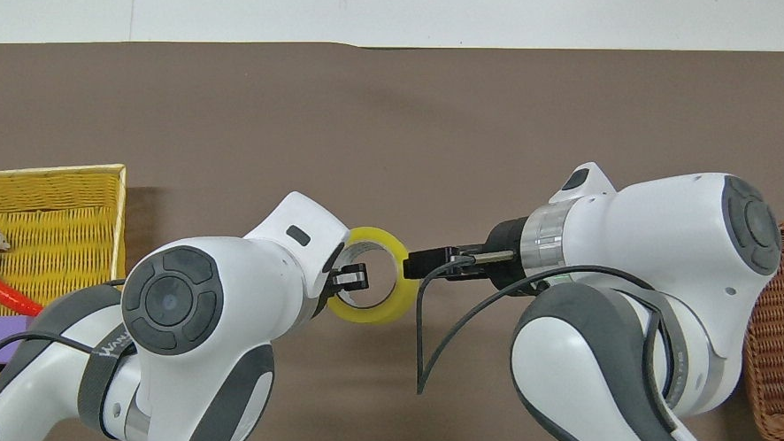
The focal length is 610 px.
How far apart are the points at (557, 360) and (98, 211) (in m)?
0.73
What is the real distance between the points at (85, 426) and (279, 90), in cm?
56.0
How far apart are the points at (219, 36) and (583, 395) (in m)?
0.80
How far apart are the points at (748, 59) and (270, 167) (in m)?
0.75
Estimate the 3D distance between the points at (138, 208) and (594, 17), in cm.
75.3
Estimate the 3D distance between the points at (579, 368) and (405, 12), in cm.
73.1
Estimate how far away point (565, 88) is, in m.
0.93
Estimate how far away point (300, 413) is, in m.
0.85
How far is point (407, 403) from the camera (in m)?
0.86
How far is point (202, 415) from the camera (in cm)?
42.7
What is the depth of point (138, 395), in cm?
42.7
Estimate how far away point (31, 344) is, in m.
0.45
